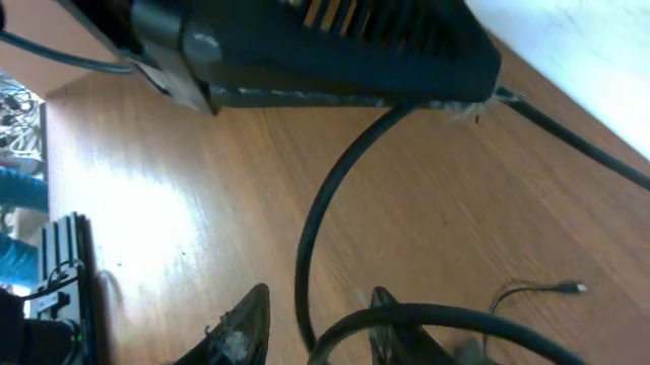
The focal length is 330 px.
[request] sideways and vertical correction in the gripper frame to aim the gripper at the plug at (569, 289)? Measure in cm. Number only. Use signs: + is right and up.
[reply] 27.5, -19.0
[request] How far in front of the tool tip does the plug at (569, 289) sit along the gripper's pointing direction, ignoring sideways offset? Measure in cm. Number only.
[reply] 21.3
